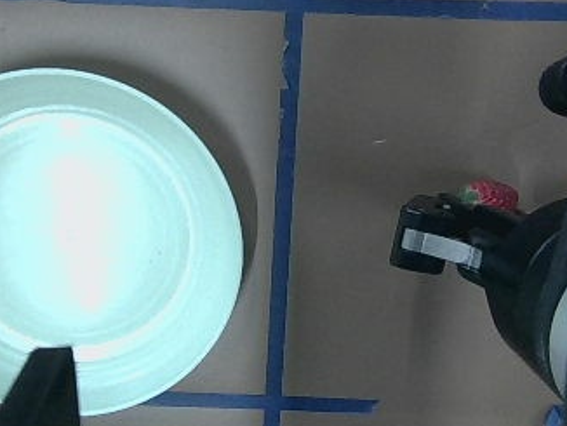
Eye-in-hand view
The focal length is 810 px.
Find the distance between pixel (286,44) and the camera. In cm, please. 42.9 cm.
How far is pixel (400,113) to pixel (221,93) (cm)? 9.8 cm.
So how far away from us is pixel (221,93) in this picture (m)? 0.436 m.
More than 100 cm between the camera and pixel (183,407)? No.
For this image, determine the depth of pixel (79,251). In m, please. 0.456 m.
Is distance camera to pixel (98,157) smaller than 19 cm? No.
